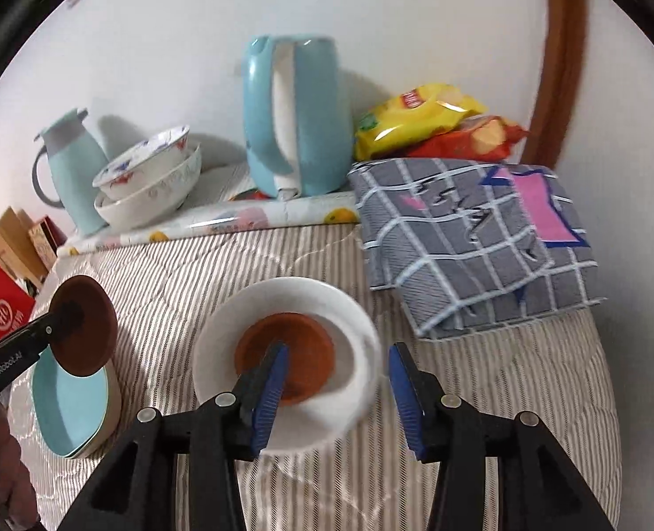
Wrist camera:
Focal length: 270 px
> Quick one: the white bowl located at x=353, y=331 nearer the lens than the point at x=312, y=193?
yes
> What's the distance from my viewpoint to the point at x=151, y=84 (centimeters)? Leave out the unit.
32
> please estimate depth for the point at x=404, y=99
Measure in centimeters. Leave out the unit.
32
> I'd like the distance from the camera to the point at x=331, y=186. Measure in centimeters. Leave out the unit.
33
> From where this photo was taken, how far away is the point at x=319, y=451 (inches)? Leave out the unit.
7
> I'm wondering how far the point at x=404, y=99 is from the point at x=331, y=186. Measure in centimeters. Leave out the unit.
17
